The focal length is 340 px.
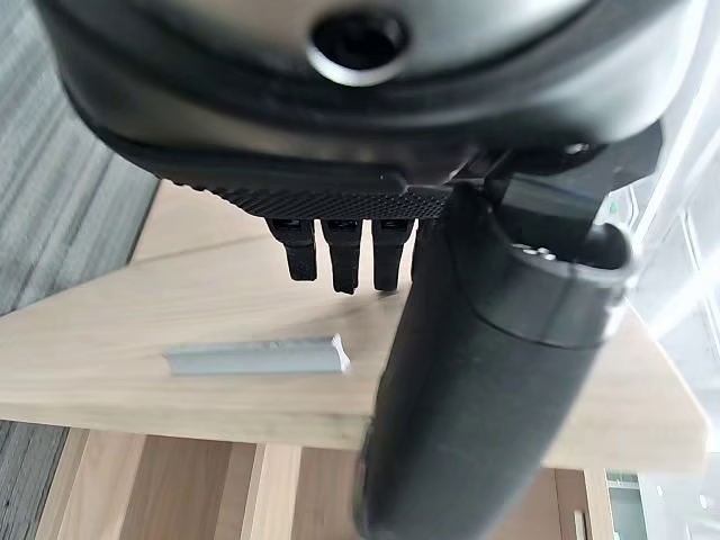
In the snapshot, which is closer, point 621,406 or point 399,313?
point 621,406

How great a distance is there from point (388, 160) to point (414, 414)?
0.154 feet

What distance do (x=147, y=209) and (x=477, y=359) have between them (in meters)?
0.652

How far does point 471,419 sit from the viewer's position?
61 millimetres

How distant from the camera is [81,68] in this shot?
45mm

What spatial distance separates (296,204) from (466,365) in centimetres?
5.8

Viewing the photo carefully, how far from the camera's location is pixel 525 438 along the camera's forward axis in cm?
6.2

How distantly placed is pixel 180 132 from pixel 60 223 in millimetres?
744

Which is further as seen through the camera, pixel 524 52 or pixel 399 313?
pixel 399 313

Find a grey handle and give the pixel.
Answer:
[255,358]

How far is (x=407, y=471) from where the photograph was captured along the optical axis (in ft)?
0.236

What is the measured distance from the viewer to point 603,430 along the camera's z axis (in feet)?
0.293

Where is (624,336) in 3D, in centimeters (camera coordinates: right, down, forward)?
(8.4, 1.8, 11.6)

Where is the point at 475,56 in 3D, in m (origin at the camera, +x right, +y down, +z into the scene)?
(0.012, -0.027, 0.041)

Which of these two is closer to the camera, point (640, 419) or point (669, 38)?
point (669, 38)

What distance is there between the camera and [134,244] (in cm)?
61.3

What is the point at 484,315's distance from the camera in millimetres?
53

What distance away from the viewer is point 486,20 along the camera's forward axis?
0.129 feet
